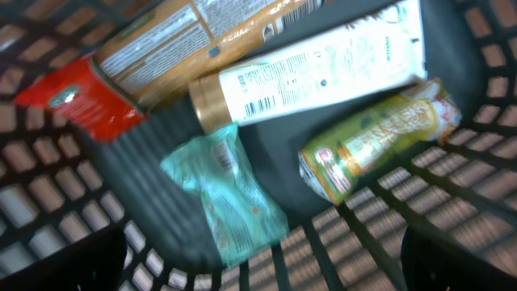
Query: How far must the fingertips go to be at the red-ended packet @ (73, 93)? No need to be exact. Write numbers in words.
Result: One hundred seventy-three millimetres
Query: How far must the fingertips go to be at the teal packet @ (207, 165)? No need to be exact. Write numbers in words.
Result: One hundred fifty-two millimetres
